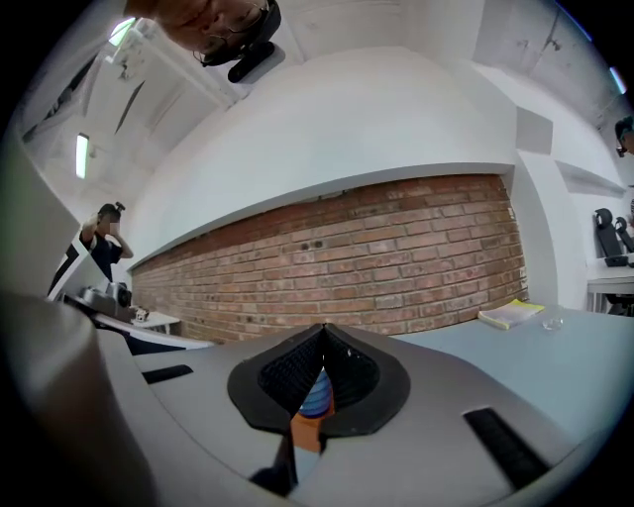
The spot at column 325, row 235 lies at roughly 27.4 inches from the camera.
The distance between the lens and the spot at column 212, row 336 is 32.7 inches.
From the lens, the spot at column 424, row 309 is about 21.1 inches away.
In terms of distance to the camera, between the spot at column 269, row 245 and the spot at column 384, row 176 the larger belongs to the spot at column 269, row 245.
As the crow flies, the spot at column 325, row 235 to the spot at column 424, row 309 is 21.4 inches.
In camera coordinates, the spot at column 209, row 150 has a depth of 37.1 inches.
